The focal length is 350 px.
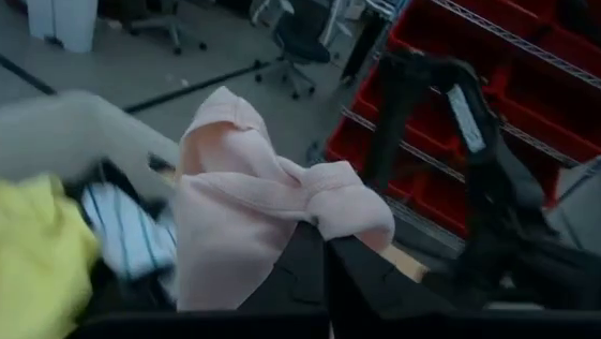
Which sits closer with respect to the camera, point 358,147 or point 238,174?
point 238,174

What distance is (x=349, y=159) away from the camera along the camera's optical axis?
6.590ft

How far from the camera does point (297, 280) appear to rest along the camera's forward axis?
6.8cm

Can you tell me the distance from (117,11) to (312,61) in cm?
167.7

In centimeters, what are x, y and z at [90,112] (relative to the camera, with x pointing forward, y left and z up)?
(42.1, 25.7, 7.0)

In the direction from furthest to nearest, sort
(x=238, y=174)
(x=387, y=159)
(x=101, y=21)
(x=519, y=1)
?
(x=101, y=21)
(x=519, y=1)
(x=387, y=159)
(x=238, y=174)

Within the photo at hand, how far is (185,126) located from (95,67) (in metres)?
0.761

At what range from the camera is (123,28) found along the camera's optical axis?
113.77 inches

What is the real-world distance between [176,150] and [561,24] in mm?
1824

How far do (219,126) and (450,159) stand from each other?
191.4cm

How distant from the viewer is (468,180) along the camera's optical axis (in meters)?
0.441

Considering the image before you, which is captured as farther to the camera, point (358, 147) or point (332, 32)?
point (332, 32)

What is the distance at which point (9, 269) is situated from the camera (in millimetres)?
233

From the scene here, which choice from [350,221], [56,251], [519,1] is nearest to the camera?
[350,221]

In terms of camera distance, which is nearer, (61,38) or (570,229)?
(61,38)

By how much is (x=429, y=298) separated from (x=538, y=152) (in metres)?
2.107

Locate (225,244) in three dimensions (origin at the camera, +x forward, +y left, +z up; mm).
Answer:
(118, 26, -26)

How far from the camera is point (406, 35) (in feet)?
5.736

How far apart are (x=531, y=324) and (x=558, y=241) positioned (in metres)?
0.435

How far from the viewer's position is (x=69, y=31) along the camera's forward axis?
7.319 feet

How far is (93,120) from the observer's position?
0.424 meters

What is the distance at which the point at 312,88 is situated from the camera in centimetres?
347.9

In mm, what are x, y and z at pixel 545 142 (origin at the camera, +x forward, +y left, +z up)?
(1695, -1196, 133)
